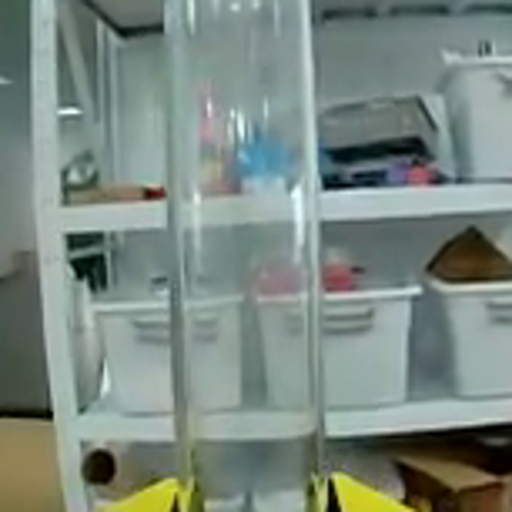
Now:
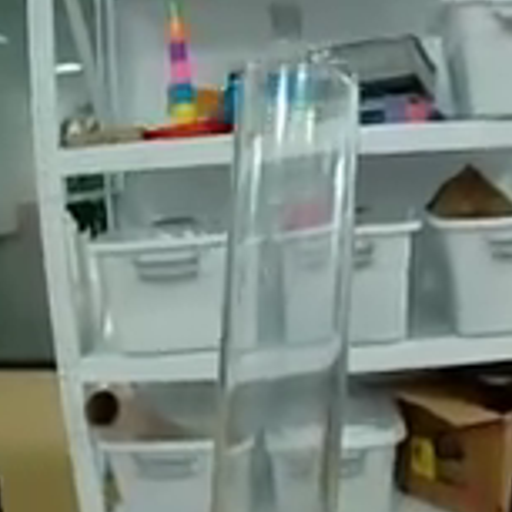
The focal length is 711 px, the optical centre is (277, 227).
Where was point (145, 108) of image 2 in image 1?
[146, 162]
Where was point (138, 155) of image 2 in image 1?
[138, 215]
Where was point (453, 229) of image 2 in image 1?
[453, 293]
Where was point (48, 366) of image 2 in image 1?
[43, 416]
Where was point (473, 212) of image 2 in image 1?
[473, 275]
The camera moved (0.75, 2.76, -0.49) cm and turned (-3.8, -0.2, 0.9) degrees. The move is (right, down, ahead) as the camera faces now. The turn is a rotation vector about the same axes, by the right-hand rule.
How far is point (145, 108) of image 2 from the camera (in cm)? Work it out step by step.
Match in image 1: (146, 162)
Lens distortion: small
With the camera's turn undone = (146, 162) rotated by (3.8, 0.2, -0.9) degrees = (146, 116)
Disparity in y = 116 - 108 = 8 px, too small to triangulate
Depth ≈ 179.4 cm
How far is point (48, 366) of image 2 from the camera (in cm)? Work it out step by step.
Match in image 1: (43, 416)
Lens distortion: too large to triangulate
Depth ≈ 327.9 cm
